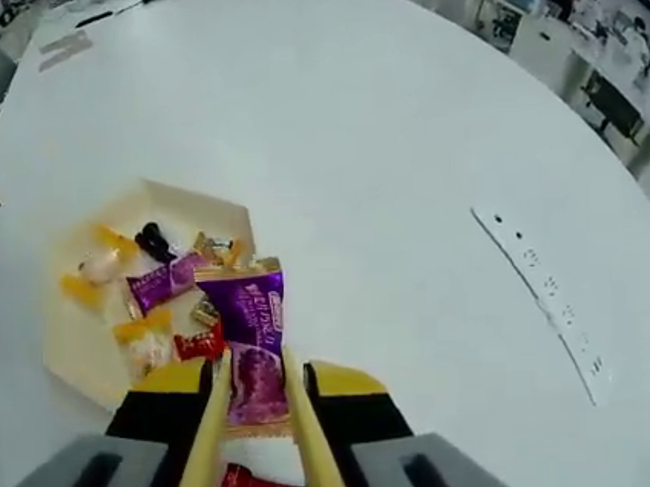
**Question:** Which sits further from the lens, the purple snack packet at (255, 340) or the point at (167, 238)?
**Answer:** point at (167, 238)

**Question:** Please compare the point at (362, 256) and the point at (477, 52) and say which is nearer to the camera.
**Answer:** point at (362, 256)

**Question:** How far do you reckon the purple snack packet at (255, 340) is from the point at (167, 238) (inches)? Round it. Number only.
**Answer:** 7

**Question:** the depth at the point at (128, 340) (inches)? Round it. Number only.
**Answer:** 8

